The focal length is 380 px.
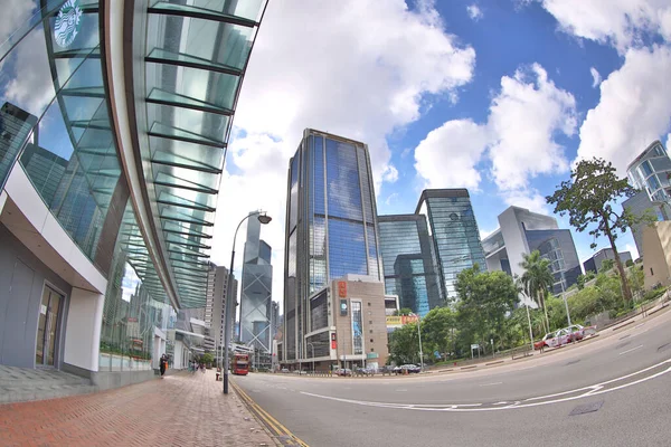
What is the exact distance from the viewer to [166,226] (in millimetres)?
18391

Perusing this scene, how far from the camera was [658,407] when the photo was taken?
562 cm

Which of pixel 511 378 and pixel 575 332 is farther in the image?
pixel 575 332

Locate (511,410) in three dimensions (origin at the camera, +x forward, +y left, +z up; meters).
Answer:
(7.59, -3.54, -3.77)

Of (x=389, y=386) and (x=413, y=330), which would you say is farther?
(x=413, y=330)

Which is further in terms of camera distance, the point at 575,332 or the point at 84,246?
the point at 575,332

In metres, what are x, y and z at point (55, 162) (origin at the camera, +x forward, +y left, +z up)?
(7.52, 5.58, 1.21)

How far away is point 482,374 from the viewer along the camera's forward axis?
19.9m

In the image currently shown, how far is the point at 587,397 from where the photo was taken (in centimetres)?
731

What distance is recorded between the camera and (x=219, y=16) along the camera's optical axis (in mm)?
7461

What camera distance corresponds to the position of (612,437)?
15.8 ft

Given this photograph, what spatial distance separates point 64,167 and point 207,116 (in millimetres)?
3627

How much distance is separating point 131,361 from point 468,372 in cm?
2102

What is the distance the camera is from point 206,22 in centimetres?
777

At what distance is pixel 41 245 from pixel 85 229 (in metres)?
1.80

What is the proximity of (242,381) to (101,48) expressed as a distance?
38.7m

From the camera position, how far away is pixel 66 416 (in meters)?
7.12

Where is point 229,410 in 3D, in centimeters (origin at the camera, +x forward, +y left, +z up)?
(1142, 320, -566)

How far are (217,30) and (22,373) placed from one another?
910 cm

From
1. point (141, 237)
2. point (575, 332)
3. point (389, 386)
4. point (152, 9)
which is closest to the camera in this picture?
point (152, 9)

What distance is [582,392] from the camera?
7910mm

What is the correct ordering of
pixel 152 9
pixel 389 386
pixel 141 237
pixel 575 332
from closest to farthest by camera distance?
pixel 152 9
pixel 141 237
pixel 389 386
pixel 575 332

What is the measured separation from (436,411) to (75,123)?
10177mm
